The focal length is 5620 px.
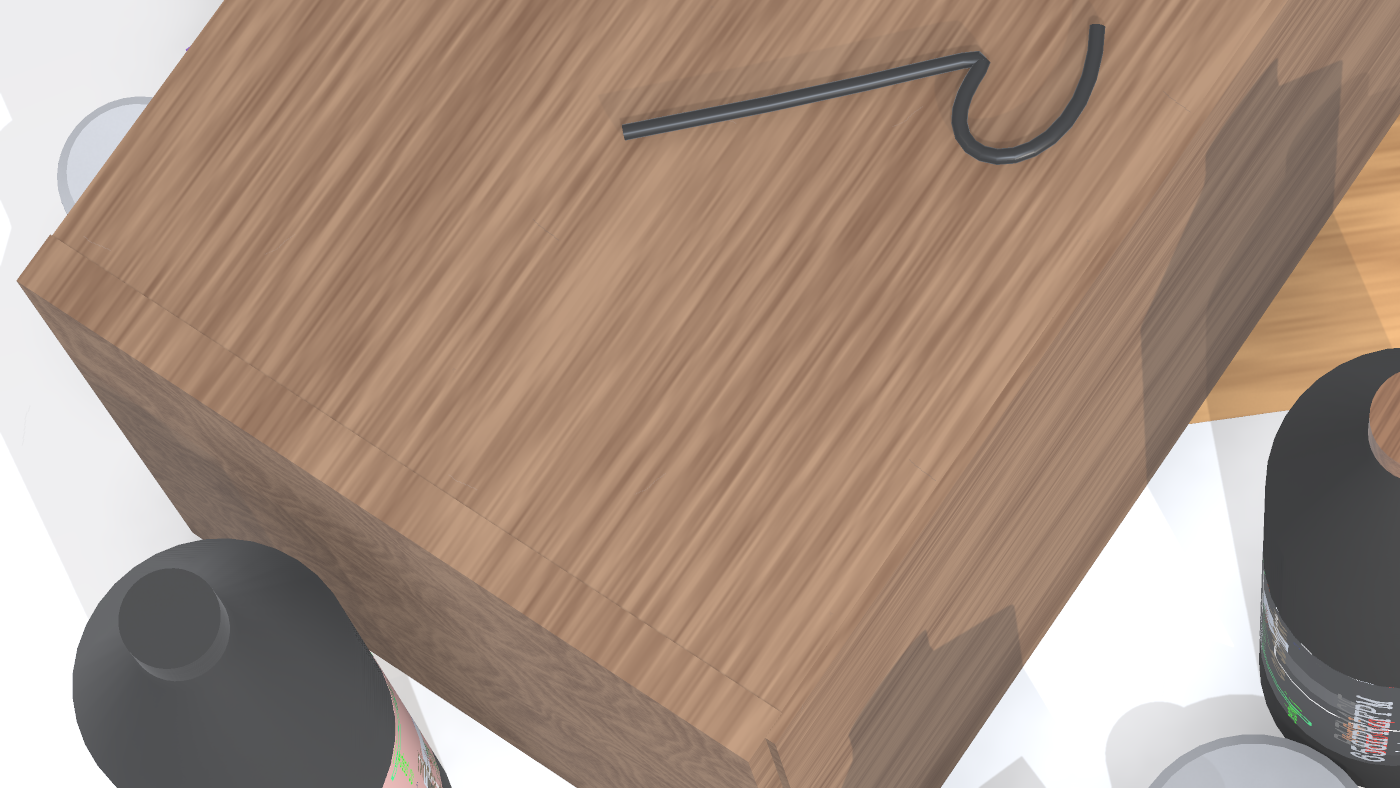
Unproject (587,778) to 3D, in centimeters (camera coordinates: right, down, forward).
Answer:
(-3.8, 12.8, 187.7)

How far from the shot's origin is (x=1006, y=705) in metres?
1.914

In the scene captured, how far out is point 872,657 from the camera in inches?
65.55

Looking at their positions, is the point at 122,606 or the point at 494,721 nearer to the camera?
the point at 122,606

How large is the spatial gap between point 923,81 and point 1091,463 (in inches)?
7.76

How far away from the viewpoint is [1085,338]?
1.677 metres

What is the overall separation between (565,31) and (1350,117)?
325 millimetres

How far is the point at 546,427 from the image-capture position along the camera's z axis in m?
1.641

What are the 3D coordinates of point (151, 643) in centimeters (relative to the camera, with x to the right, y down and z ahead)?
(-15.8, 7.2, 162.3)

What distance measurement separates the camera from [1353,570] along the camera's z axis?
1661 mm

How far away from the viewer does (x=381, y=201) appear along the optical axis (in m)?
1.664

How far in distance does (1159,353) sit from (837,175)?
0.628 feet

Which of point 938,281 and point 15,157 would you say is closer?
point 938,281

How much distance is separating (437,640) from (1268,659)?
0.273 m

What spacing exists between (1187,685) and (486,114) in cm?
38.0

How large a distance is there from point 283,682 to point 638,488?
0.409 feet

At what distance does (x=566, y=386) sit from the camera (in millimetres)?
1643

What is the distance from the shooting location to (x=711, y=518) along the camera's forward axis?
5.344 feet

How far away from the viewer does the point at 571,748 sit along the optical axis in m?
1.832

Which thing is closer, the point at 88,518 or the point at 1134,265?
the point at 1134,265

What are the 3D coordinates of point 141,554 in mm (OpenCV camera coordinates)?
(-194, 56, 1955)
